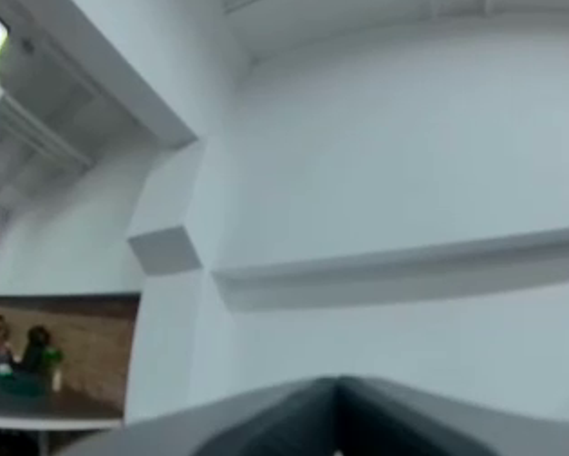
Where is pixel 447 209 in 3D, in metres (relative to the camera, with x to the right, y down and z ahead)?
(0.546, -0.070, 0.818)

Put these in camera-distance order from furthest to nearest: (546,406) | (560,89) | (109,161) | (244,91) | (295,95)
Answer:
(109,161) → (244,91) → (295,95) → (560,89) → (546,406)

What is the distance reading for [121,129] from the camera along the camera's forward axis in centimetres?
262.3

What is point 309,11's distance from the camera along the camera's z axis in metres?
1.568

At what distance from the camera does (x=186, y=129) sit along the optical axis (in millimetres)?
1323

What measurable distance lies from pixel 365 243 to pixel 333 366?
464 mm

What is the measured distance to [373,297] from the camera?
3.130 feet

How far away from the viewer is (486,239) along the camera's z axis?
0.720m

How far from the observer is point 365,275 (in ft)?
3.290

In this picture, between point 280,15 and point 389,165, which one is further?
point 280,15

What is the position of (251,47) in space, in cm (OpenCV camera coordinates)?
(-27.7, -133.0, 185.4)

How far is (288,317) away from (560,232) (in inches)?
41.75

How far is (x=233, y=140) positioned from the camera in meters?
1.531

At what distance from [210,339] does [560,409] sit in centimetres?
131.5

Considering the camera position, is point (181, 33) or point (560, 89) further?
point (181, 33)

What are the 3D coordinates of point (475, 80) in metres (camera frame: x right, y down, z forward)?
(0.883, -0.729, 1.019)

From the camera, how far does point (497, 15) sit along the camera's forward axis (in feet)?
3.934

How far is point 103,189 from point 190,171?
151.7 cm

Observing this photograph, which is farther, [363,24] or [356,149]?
[363,24]

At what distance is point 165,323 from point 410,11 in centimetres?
229.0

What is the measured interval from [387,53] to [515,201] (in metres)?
1.163

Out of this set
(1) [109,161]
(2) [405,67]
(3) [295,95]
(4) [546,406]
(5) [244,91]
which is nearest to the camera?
(4) [546,406]

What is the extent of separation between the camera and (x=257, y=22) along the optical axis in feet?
5.496
